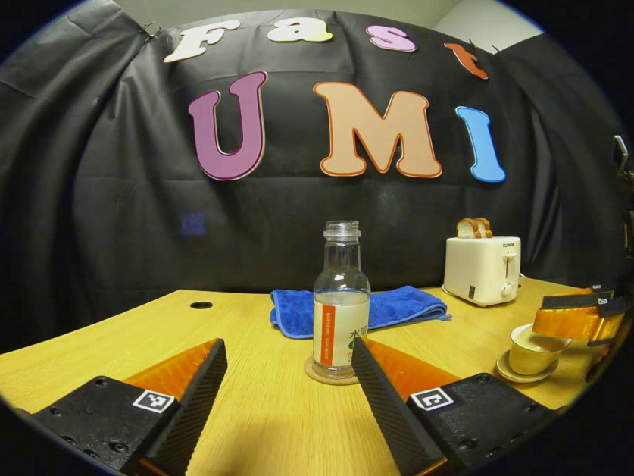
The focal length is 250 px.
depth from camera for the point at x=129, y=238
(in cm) around 56.3 cm
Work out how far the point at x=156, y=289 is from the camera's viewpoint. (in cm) around 59.5 cm
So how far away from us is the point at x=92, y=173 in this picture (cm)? around 49.3 cm
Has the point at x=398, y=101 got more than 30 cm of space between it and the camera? yes
